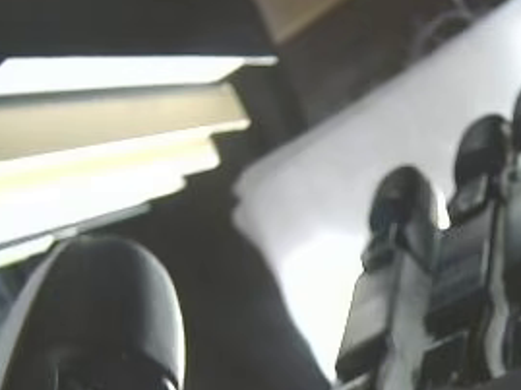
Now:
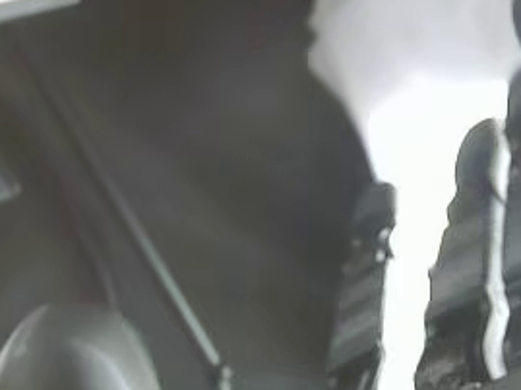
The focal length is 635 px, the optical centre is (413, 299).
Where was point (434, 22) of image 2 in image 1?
[336, 194]
